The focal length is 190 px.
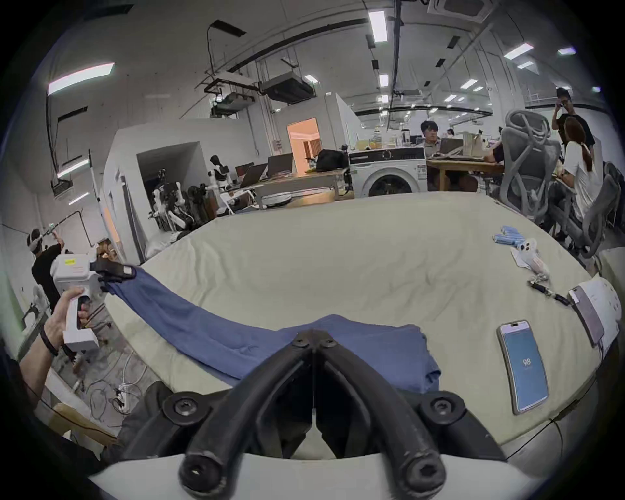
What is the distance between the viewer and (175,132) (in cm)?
326.2

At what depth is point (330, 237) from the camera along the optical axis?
0.613 m

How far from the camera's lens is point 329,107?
4.935 m

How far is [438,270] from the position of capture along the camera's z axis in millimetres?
341

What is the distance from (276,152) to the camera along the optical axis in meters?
5.831

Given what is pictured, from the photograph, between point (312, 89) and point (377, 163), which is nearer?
point (377, 163)

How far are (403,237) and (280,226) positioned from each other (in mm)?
539

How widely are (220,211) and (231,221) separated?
306.2cm

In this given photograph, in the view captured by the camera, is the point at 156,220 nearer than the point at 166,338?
No

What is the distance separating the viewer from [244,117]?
201.52 inches

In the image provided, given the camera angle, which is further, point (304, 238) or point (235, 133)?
point (235, 133)

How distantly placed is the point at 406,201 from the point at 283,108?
661.2 cm

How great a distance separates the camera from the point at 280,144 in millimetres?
5910

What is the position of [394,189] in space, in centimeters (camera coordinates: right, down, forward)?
(63.4, -47.0, 130.3)

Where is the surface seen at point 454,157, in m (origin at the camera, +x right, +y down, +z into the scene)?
(1.034, -0.677, 0.973)

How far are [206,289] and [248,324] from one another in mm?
231

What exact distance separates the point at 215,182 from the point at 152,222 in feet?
5.549

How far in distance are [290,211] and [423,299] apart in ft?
3.068

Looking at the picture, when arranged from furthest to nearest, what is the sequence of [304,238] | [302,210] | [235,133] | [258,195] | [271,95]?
[235,133] > [271,95] > [258,195] > [302,210] > [304,238]

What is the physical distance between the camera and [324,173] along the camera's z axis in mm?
1241

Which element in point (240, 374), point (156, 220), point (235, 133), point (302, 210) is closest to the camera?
point (240, 374)

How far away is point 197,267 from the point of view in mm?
615

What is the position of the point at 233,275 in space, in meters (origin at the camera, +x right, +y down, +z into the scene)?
(-0.231, 0.073, 0.506)
